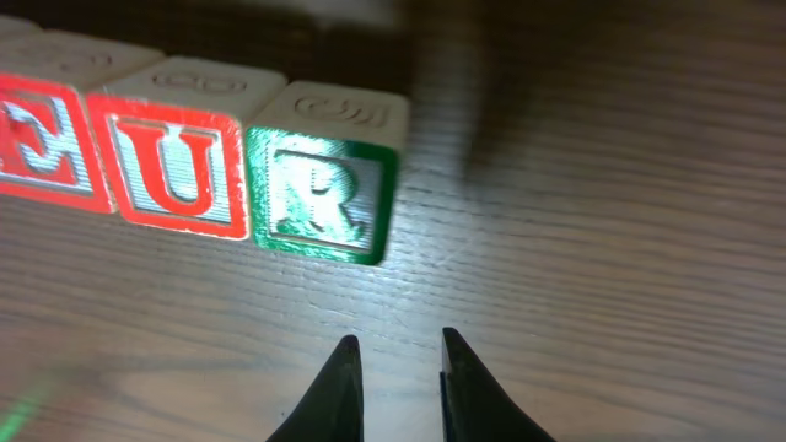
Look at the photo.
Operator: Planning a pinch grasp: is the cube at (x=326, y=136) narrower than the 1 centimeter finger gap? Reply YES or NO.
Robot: NO
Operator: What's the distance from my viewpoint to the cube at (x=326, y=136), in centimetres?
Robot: 7.3 centimeters
